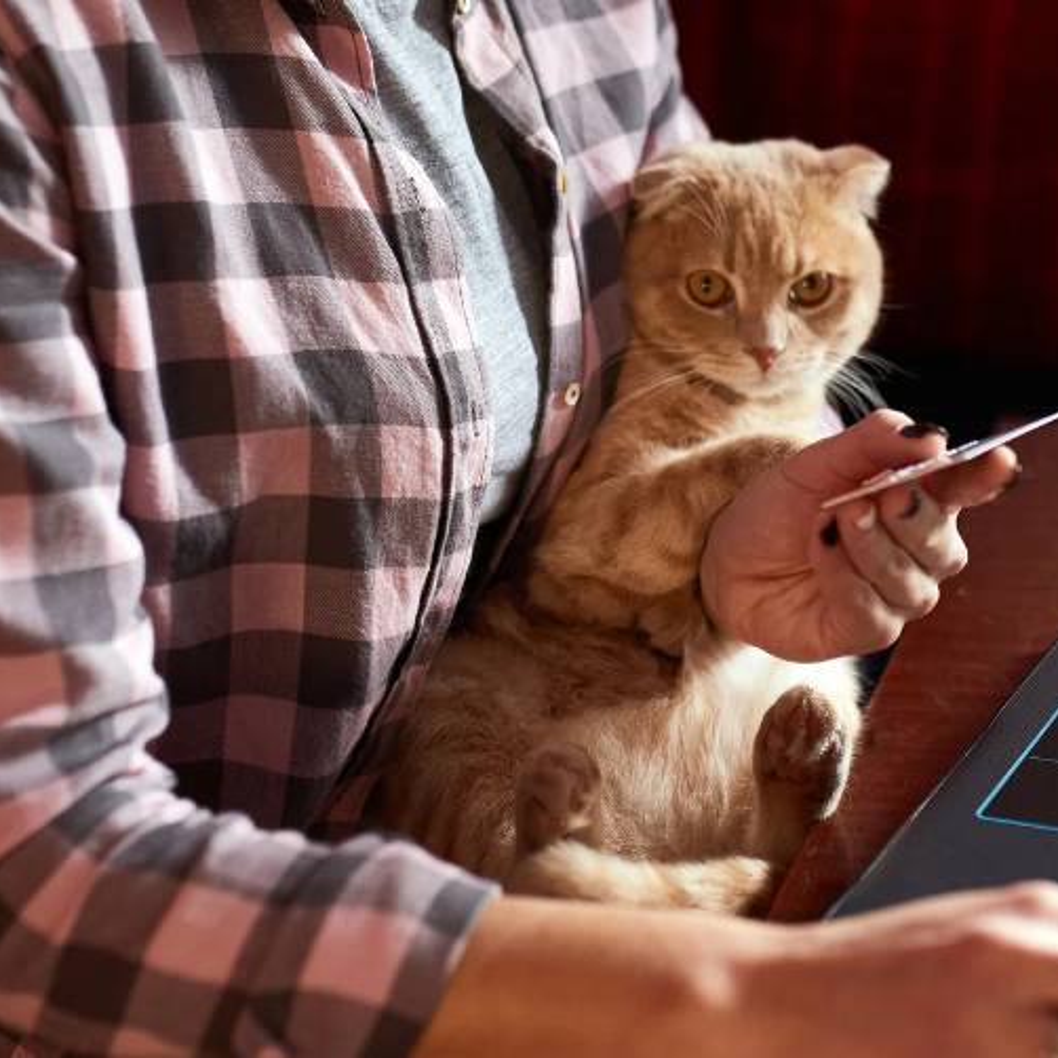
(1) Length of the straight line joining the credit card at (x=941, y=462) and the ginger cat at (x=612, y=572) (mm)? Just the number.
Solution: 215
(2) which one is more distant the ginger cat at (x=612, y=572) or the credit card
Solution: ginger cat
